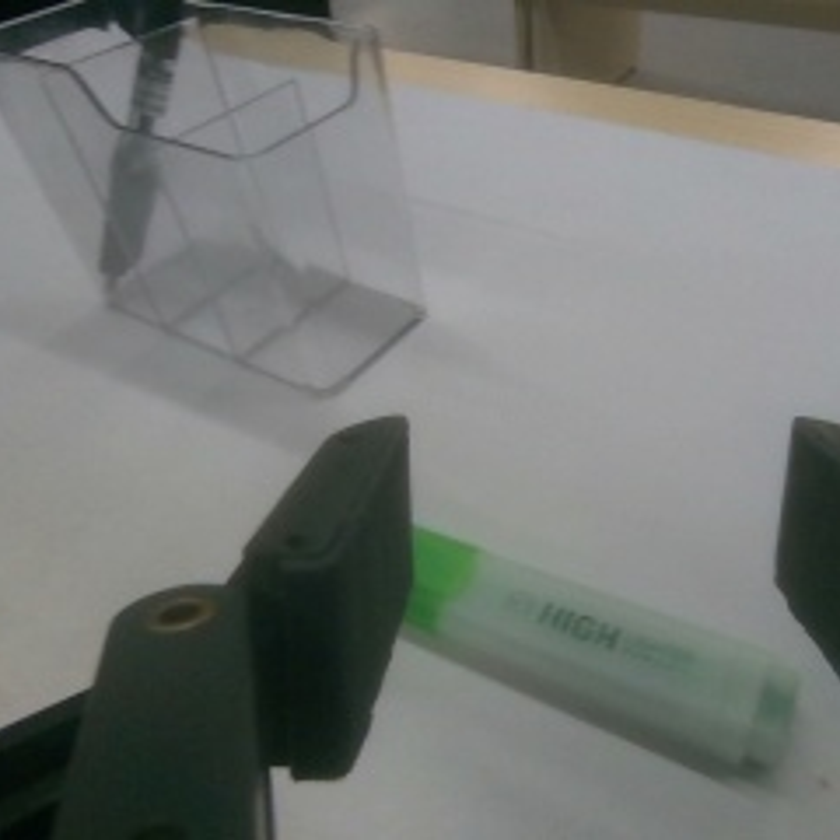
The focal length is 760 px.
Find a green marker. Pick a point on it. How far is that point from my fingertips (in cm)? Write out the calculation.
Where the fingertips would meet: pixel (587, 464), depth ≈ 11.2 cm
Green marker: pixel (666, 673), depth ≈ 16.5 cm
Forward = object depth - fingertip depth = 16.5 - 11.2 = 5.3 cm
Right of the fingertips ≈ 2.1 cm
Down from the fingertips ≈ 4.9 cm
Total distance = sqrt(forward^2 + right^2 + down^2) = sqrt(5.3^2 + 2.1^2 + 4.9^2) = 7.5 cm
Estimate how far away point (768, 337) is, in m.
0.269
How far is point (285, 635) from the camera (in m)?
0.070
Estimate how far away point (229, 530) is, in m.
0.221
